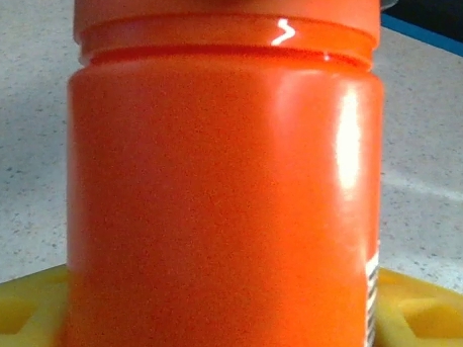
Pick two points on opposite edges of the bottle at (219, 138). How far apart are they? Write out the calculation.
Real size: about 4.9 cm
Edge pixels: (68, 136), (380, 142)
Size in pixels = sqrt((380 - 68)^2 + (142 - 136)^2) = 312 px
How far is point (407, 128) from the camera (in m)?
0.450
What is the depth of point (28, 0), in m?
0.549
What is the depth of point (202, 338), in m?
0.053
